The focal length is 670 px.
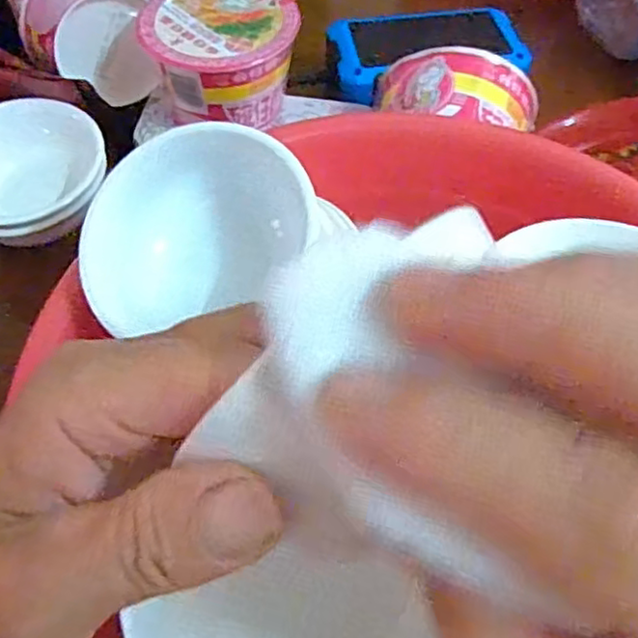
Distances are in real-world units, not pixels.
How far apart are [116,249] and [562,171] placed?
0.213 m

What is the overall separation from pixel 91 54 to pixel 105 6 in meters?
0.033

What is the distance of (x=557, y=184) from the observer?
32.8cm

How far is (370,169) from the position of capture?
351 mm

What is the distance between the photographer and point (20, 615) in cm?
13.8

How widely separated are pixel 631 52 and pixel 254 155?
0.398m

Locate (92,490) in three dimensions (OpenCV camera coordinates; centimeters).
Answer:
(-5.0, 3.7, 15.4)

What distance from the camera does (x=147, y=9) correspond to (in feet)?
1.294

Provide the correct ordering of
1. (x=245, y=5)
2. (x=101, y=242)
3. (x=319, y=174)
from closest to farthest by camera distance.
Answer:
(x=101, y=242) → (x=319, y=174) → (x=245, y=5)

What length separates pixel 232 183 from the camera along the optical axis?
0.265 m

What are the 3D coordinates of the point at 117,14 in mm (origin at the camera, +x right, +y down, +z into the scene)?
(-136, -205, 421)

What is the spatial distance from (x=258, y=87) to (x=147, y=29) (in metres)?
0.077

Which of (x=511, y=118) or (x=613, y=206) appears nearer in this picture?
(x=613, y=206)

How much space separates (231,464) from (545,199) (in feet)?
0.828

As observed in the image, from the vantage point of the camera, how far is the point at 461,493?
0.105 metres

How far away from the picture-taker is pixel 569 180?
1.064 feet

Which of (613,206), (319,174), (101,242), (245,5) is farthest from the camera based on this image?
(245,5)

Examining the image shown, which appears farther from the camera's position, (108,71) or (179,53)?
(108,71)

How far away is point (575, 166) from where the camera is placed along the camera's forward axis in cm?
32.2

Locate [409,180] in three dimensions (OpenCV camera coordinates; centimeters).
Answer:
(4.8, -7.4, 35.2)

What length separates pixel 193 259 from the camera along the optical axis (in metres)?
0.267

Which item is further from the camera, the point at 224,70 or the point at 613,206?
the point at 224,70

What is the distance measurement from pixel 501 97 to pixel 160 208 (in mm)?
219
